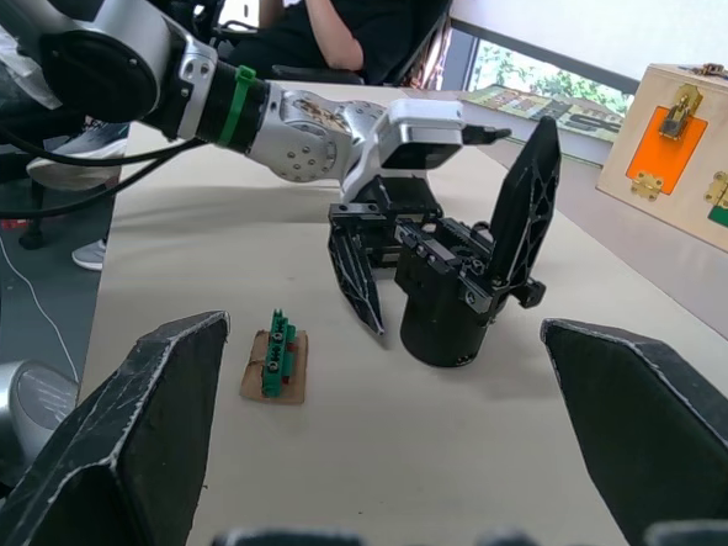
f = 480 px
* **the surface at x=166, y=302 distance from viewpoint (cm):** 27.0
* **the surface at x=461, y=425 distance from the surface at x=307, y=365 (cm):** 8.0
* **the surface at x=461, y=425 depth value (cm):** 22.7
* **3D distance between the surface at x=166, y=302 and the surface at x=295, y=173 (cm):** 13.4
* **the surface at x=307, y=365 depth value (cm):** 24.5
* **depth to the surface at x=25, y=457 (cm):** 34.6
